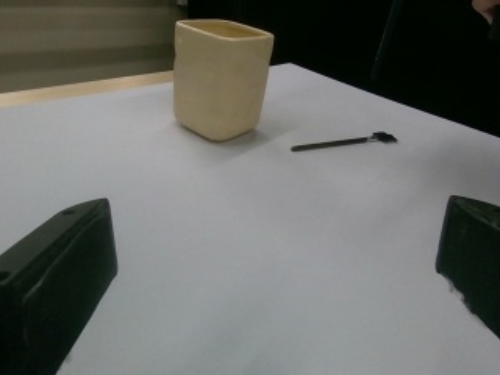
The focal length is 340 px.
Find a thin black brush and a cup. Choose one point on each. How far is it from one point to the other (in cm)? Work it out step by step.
Thin black brush: at (339, 142), depth ≈ 40.9 cm
Cup: at (224, 77), depth ≈ 32.4 cm
Gap in the image plane ≈ 14.5 cm
Depth gap = 40.9 - 32.4 = 8.5 cm
Distance = √(gap in the image plane² + depth gap²) = √(14.5² + 8.5²) = 16.8 cm
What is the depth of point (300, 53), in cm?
116.3
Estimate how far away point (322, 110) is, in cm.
50.5
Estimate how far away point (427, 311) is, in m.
0.220
